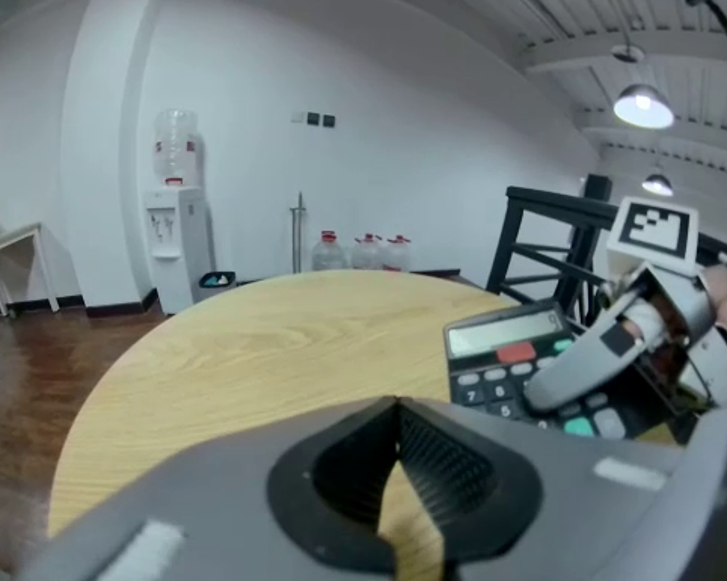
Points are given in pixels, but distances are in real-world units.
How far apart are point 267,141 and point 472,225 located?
6.829 ft

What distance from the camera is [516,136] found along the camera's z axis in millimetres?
1951

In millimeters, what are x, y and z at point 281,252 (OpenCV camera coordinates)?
(-630, -286, 1699)

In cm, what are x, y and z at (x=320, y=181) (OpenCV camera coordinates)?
(-32.8, -79.7, 158.3)

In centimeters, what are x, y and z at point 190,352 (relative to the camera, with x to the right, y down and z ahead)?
(-16.2, 5.7, 18.5)

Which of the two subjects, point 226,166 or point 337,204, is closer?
point 226,166

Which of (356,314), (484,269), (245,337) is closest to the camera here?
(245,337)

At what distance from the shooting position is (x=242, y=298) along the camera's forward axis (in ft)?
0.94

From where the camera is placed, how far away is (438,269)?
2320 millimetres

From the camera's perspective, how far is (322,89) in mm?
1288

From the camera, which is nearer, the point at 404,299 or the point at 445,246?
the point at 404,299

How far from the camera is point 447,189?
1955 mm

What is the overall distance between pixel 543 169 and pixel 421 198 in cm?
212.1

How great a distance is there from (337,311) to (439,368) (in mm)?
143

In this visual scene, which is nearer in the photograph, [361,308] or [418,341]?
[418,341]

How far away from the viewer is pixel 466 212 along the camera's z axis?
2.15 meters

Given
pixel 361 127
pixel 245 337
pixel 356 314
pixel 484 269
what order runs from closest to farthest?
1. pixel 245 337
2. pixel 356 314
3. pixel 361 127
4. pixel 484 269

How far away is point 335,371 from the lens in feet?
0.64

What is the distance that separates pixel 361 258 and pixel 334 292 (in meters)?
1.50

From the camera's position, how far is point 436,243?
2.17m

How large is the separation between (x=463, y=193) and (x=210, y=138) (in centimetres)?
218.4

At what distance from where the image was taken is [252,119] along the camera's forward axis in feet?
4.07

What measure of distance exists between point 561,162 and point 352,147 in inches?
128.48
